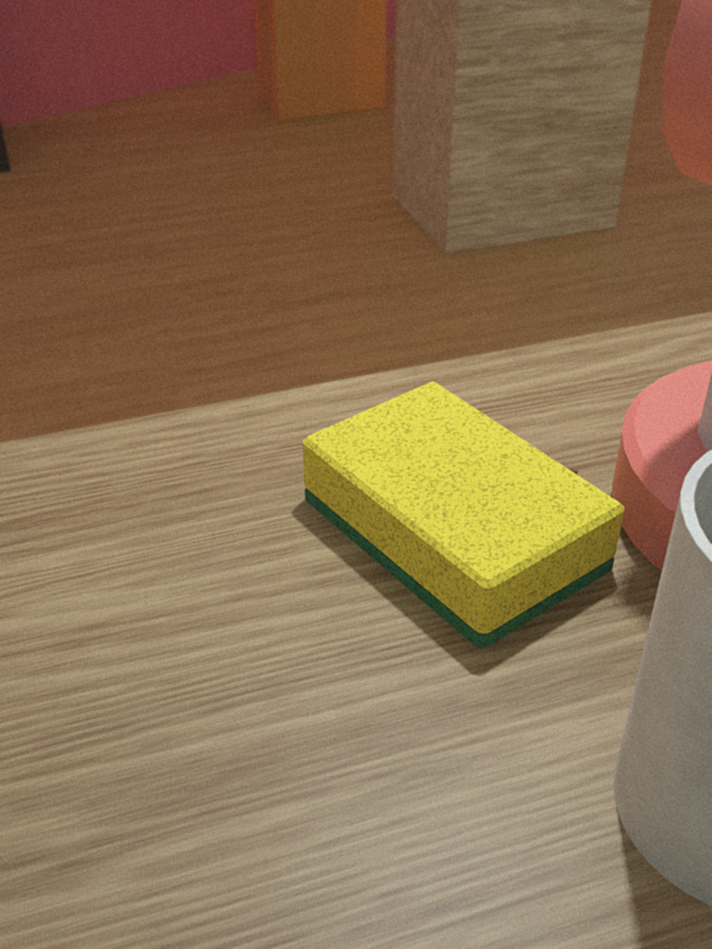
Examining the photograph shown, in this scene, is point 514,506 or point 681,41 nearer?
point 681,41

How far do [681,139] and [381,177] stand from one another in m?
2.47

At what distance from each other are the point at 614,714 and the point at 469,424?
0.413 feet

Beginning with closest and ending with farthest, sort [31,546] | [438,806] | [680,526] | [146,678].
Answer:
[680,526]
[438,806]
[146,678]
[31,546]

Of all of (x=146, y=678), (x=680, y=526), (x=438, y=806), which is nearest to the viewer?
(x=680, y=526)

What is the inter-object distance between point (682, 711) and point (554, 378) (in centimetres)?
25.4

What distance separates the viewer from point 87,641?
362 millimetres

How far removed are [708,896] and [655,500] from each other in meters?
0.14

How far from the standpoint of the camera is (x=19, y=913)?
0.933 ft

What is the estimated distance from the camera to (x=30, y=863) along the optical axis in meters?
0.30

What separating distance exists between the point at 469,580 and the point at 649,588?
78 mm

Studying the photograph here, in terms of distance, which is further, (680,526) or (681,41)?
(681,41)

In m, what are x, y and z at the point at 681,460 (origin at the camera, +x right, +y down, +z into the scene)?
(0.118, -0.005, 0.385)

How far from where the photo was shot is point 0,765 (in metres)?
0.32

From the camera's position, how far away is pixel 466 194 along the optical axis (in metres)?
2.29

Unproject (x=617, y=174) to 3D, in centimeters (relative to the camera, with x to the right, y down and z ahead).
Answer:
(58.7, -67.2, 238.8)

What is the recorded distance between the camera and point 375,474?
1.265ft

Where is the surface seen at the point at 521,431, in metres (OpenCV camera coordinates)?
(0.071, -0.019, 0.460)

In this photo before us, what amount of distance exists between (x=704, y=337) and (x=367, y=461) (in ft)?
0.72

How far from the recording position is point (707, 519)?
279 millimetres

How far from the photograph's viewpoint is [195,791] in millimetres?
315

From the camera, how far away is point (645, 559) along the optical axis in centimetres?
39.5
